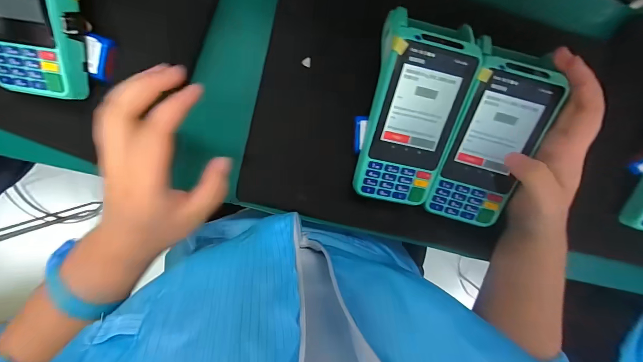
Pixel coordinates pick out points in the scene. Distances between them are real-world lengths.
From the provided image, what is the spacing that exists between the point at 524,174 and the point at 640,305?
517 millimetres

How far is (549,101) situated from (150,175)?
314mm

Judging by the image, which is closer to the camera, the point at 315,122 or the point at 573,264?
the point at 315,122

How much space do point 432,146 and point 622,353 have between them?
0.630 meters

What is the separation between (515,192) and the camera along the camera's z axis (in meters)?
0.279

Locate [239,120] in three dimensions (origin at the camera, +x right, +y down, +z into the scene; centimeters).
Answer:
(-8.1, -6.0, 29.5)

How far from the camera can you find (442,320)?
215 mm

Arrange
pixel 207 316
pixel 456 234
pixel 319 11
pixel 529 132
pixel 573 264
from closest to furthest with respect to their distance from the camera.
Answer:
pixel 207 316, pixel 529 132, pixel 319 11, pixel 456 234, pixel 573 264

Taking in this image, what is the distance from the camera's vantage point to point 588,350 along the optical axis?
595mm

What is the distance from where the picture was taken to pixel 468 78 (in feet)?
0.817

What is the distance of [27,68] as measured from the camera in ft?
0.812

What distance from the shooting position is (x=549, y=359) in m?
0.306

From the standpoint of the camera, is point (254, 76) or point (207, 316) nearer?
point (207, 316)

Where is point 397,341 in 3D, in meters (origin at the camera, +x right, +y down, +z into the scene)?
(0.049, 0.104, 0.194)

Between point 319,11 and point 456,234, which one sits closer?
point 319,11

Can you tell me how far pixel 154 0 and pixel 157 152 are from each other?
0.176 m

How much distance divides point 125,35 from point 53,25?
0.169 feet

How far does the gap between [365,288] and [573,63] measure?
0.763ft

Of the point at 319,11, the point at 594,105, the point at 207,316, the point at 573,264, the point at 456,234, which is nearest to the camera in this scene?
the point at 207,316

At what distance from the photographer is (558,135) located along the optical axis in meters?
0.250

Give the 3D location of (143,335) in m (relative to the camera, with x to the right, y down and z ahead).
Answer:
(-0.104, 0.090, 0.174)

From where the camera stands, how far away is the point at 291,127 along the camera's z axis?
34.8cm

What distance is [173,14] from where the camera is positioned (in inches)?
11.15
